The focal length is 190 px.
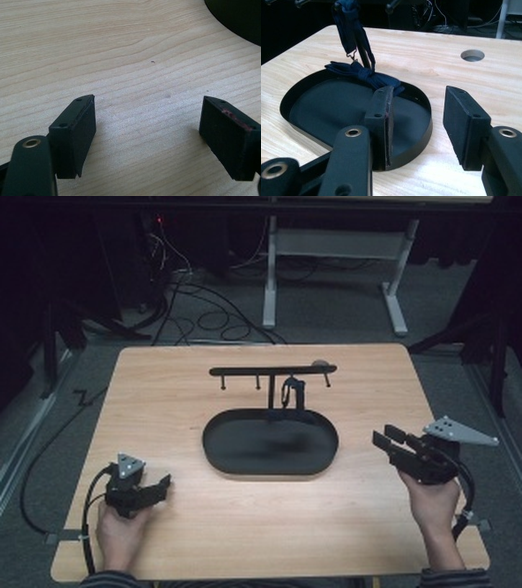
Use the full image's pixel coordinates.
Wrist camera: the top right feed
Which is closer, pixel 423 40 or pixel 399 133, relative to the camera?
pixel 399 133

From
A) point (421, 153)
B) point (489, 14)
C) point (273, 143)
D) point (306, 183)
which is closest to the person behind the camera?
point (306, 183)

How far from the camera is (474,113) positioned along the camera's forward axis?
0.243 ft

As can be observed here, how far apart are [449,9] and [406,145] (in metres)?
1.760

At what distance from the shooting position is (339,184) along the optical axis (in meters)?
0.050

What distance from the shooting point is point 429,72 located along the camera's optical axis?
39.1 centimetres

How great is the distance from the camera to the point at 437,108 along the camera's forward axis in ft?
1.035

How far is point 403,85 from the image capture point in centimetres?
33.4

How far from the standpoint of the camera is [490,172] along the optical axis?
6.9cm

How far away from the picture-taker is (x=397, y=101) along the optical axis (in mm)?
345

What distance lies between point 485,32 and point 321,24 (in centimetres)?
138.8

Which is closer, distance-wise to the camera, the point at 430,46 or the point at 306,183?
the point at 306,183

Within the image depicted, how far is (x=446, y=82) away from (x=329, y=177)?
0.332 meters

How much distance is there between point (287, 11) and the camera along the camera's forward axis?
1.016 metres

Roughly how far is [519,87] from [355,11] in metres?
0.286

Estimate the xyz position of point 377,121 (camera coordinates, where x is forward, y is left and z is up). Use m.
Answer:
(0.074, 0.005, -0.009)

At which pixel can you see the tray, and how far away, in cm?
(318,105), 38.2 cm

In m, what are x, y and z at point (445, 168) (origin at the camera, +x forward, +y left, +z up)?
(0.240, -0.068, -0.090)
